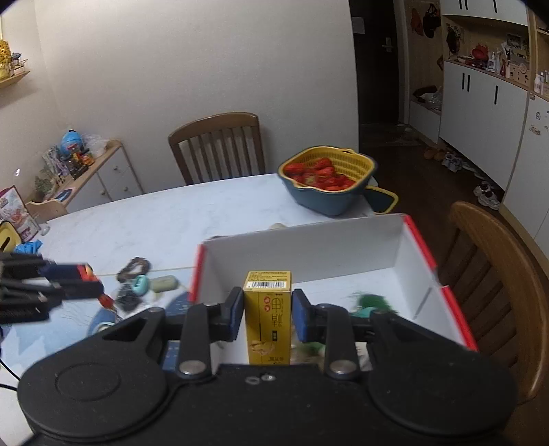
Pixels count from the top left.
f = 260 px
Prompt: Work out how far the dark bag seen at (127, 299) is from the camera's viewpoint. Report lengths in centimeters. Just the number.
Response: 38.4

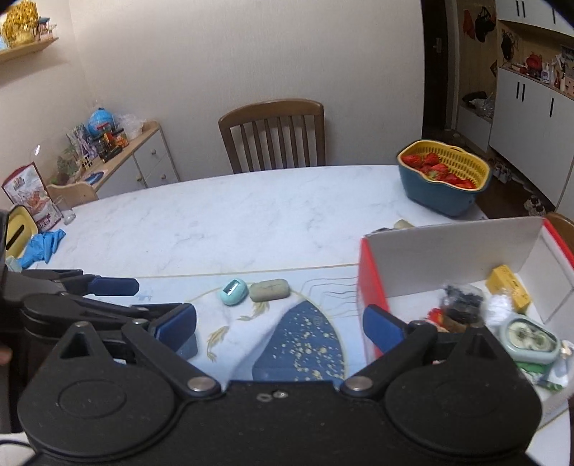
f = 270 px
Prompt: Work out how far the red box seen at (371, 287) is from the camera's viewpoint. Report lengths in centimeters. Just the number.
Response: 22.9

